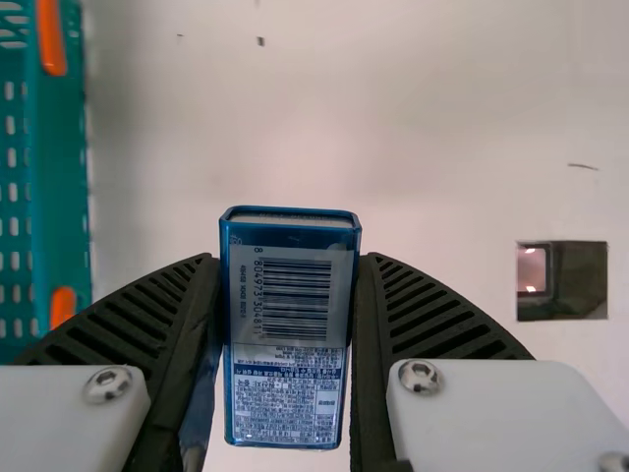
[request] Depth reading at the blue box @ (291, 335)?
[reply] approximately 11.5 centimeters
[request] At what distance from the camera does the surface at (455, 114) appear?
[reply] approximately 28.6 centimeters
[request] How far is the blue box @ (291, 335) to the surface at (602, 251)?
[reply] approximately 28.8 centimeters
